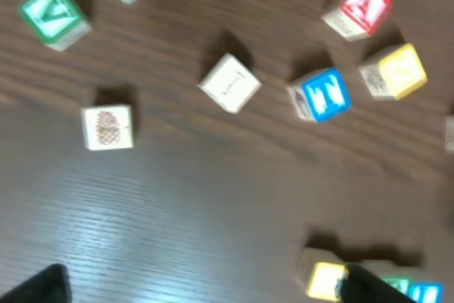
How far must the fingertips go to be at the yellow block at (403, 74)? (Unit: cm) 25.4
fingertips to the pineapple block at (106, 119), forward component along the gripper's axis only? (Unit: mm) 165
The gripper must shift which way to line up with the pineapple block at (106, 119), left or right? left
